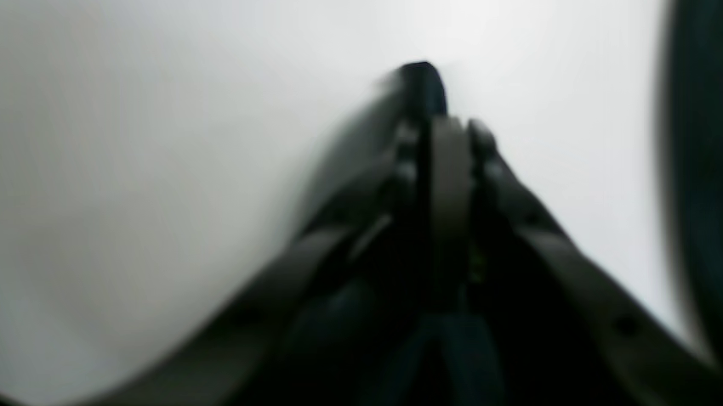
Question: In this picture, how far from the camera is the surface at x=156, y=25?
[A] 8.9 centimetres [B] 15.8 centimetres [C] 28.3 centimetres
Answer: [B] 15.8 centimetres

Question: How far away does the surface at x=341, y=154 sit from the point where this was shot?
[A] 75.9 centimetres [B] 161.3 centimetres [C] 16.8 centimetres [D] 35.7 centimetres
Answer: [C] 16.8 centimetres

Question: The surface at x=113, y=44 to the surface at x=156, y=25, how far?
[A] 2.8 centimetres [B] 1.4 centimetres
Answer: [B] 1.4 centimetres

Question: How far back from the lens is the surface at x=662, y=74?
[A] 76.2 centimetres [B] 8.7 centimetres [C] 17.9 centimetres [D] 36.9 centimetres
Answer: [C] 17.9 centimetres

